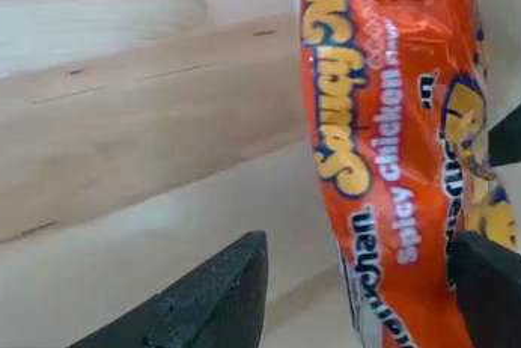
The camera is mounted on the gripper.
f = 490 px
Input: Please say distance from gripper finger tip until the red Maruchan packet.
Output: 48 mm
